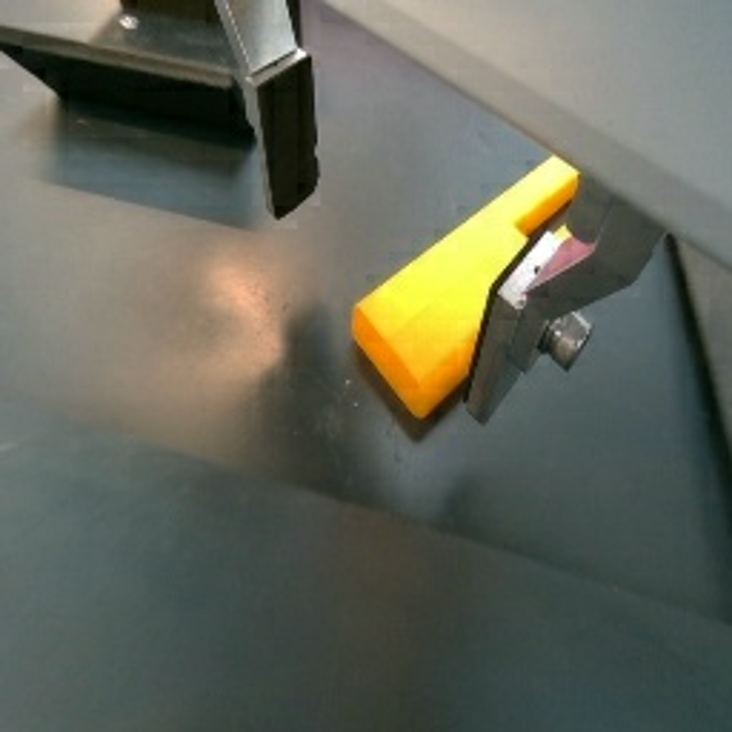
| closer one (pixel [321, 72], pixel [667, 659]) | pixel [667, 659] |
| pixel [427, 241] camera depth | 20 cm |
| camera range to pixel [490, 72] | 7 cm |
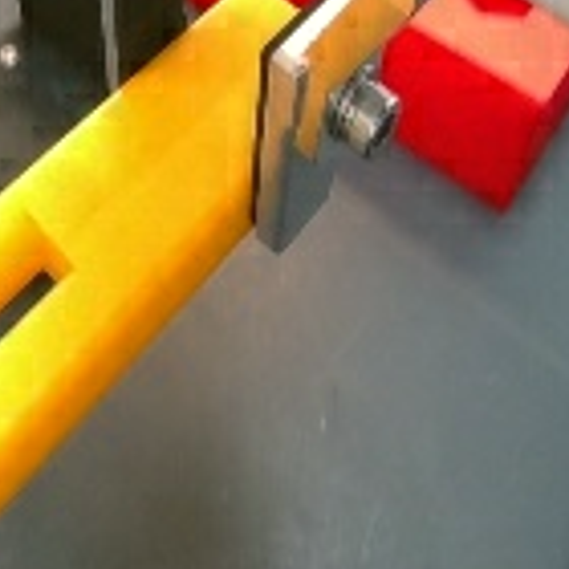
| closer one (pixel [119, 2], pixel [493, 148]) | pixel [119, 2] |
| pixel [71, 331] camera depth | 12 cm |
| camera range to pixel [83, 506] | 22 cm |
